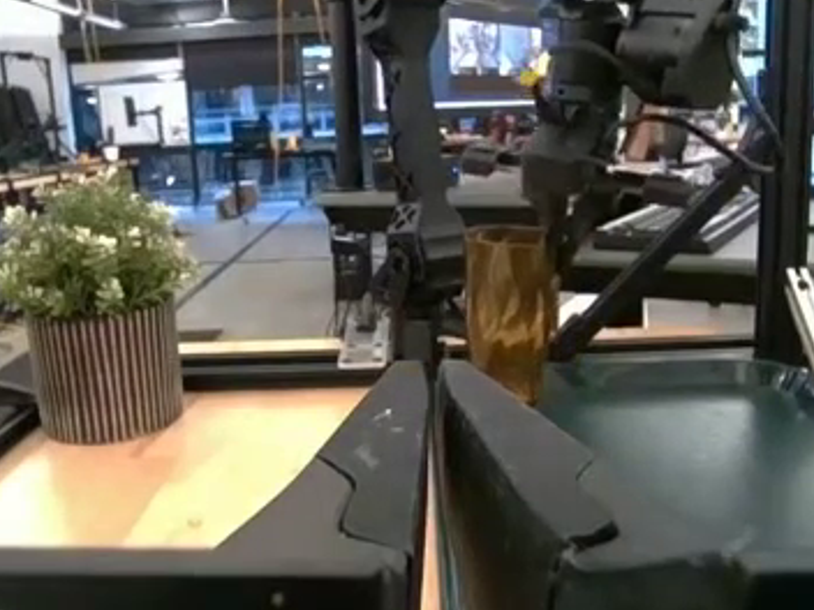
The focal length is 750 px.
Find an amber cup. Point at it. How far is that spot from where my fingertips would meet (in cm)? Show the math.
Where the fingertips would meet: pixel (429, 409), depth ≈ 11.0 cm
Amber cup: pixel (507, 301), depth ≈ 66.0 cm
Forward = object depth - fingertip depth = 66.0 - 11.0 = 55.0 cm
Right of the fingertips ≈ 11.9 cm
Down from the fingertips ≈ 0.1 cm
Distance = √(forward² + right² + down²) = √(55.0² + 11.9² + 0.1²) = 56.3 cm
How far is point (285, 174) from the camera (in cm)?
573.6
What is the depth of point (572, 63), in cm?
55.7
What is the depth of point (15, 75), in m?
5.479
